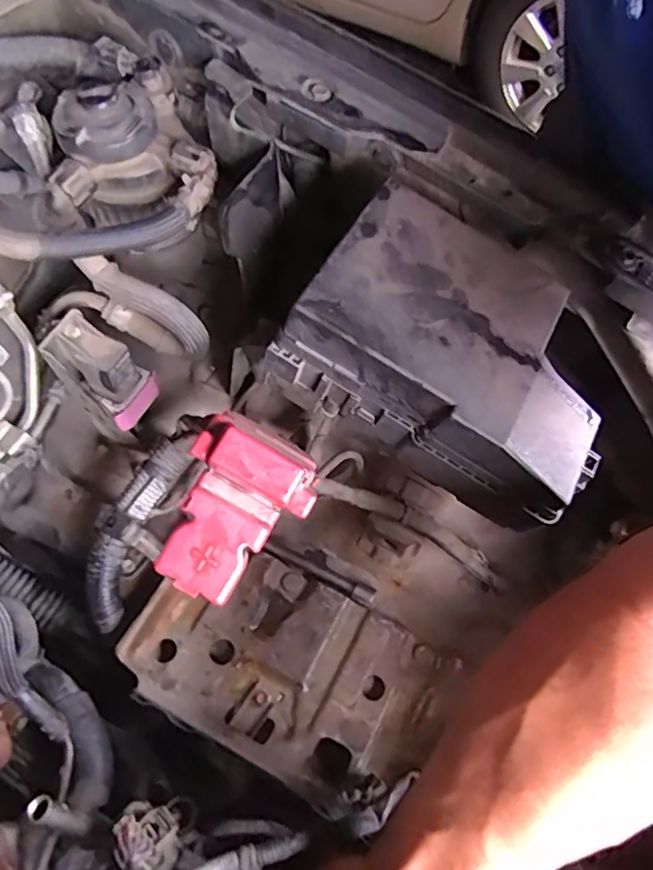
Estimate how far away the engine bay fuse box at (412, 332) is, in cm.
43.2
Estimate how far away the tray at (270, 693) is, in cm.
50.6
